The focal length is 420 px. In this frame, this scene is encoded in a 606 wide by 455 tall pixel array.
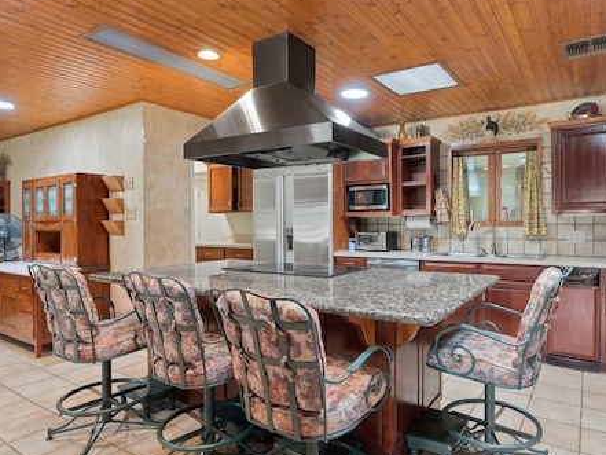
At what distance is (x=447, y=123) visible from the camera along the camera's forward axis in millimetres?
4757

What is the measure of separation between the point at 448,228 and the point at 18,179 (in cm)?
608

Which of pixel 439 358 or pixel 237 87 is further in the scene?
pixel 237 87

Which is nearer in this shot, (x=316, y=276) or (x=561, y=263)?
(x=316, y=276)

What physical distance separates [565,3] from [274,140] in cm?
186

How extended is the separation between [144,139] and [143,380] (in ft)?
8.35

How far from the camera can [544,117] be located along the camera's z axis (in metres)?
4.11

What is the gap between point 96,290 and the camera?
4.69 m

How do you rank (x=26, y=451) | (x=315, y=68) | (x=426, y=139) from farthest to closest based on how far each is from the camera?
(x=426, y=139), (x=315, y=68), (x=26, y=451)

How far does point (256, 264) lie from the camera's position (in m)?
3.33

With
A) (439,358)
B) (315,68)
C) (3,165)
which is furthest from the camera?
(3,165)

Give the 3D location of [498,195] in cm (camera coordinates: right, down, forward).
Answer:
(206, -33, 423)

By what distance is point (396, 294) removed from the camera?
1.97 metres

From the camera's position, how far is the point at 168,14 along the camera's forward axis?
105 inches

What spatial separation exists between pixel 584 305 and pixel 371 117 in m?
2.98

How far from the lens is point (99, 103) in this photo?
474 centimetres

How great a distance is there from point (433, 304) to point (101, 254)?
4224 mm

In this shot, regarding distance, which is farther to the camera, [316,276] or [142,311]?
[316,276]

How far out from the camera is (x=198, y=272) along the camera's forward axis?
9.46 ft

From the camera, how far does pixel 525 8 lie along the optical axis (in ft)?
7.73

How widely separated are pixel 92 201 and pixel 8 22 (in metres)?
2.28

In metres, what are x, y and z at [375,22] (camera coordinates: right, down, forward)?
(0.46, -1.28, 2.61)

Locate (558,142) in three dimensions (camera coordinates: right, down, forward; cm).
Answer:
(239, -80, 368)
